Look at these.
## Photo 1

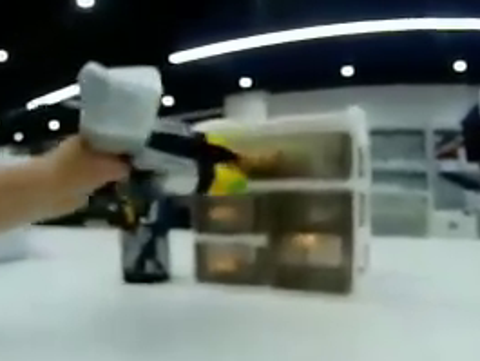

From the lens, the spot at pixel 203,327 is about 36.0 cm away.
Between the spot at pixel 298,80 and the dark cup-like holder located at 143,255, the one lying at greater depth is the spot at pixel 298,80.
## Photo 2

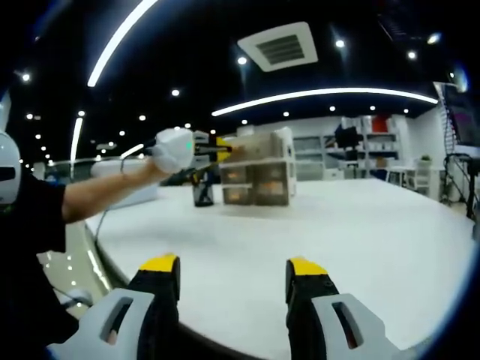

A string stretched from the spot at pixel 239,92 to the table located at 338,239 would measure 392.3 cm.
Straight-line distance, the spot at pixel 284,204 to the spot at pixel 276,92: 379.9 cm.
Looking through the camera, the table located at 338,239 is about 21.2 cm away.
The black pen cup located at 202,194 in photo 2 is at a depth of 57.8 cm.
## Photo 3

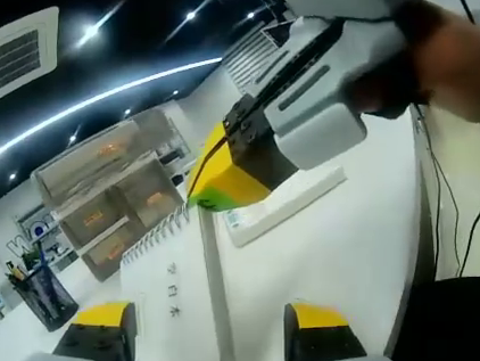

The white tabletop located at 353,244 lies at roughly 15.0 cm from the camera.
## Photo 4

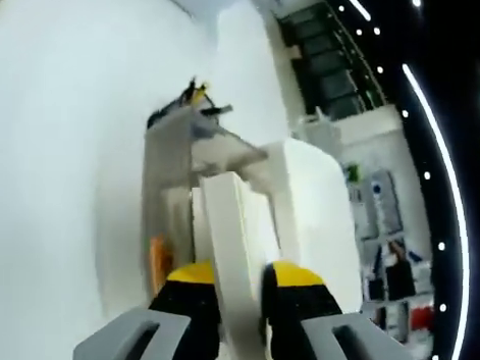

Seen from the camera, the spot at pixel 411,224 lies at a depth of 364.9 cm.
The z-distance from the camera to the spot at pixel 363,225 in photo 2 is 23.5 cm.
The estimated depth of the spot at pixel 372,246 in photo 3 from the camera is 13.6 cm.
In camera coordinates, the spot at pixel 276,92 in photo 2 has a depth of 332.5 cm.
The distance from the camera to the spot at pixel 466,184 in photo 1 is 437.0 cm.
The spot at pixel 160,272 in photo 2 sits 7.7 cm from the camera.
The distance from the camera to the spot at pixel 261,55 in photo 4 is 101.1 cm.
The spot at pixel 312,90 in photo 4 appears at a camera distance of 490.1 cm.
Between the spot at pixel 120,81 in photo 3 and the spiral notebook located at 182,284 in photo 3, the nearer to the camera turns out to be the spiral notebook located at 182,284 in photo 3.
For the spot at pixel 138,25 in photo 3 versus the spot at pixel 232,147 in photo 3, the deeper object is the spot at pixel 138,25 in photo 3.
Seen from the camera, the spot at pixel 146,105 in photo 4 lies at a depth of 34.3 cm.
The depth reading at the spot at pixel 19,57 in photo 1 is 406.9 cm.
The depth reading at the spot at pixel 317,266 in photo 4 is 18.8 cm.
